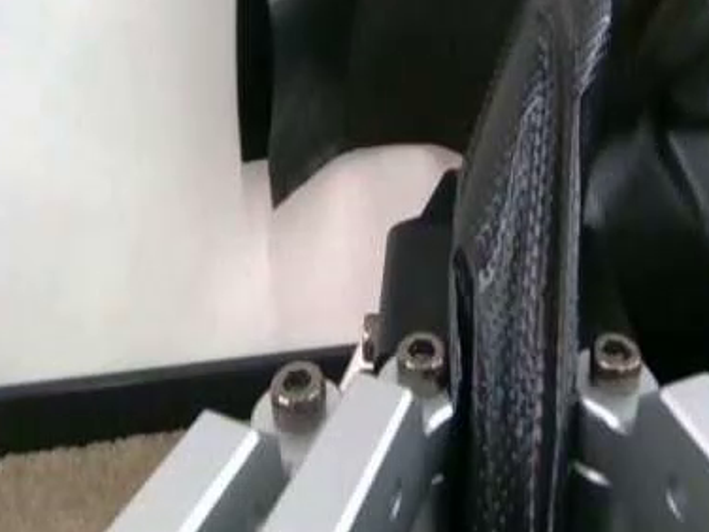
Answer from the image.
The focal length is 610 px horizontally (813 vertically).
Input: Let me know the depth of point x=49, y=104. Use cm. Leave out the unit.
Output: 42.9
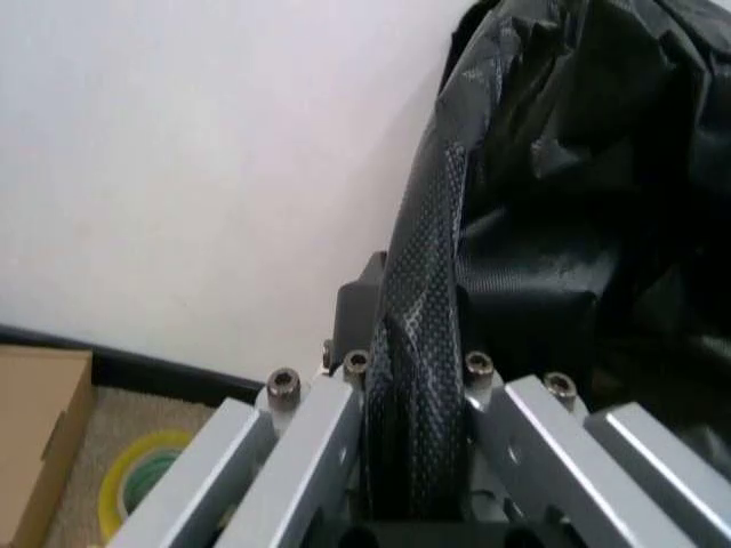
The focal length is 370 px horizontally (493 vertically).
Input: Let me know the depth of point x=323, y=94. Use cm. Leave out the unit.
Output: 40.4
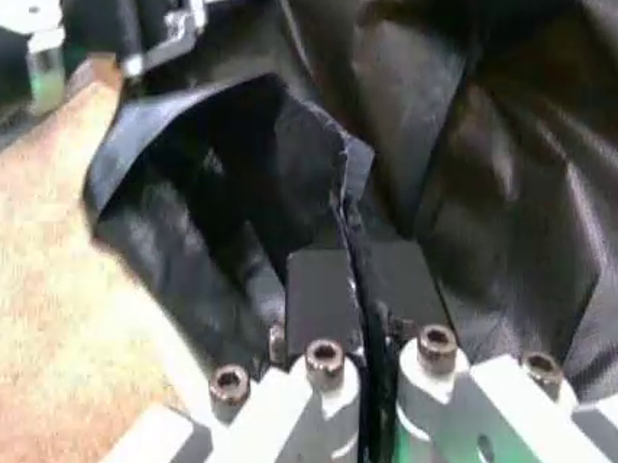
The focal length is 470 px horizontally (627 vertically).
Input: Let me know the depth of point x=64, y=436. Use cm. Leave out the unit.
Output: 51.2
